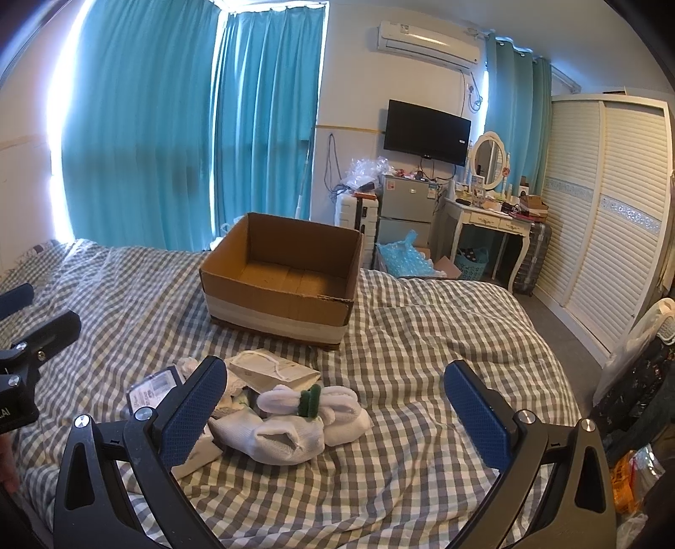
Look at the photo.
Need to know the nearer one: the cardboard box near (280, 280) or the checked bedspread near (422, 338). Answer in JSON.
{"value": "checked bedspread"}
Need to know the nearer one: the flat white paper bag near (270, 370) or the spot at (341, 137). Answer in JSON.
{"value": "flat white paper bag near (270, 370)"}
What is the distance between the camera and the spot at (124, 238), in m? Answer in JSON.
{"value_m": 1.063}
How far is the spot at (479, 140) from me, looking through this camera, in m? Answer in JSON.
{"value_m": 1.679}
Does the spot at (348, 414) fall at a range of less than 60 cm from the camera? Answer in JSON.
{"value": true}
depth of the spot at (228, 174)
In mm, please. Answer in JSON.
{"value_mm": 1971}
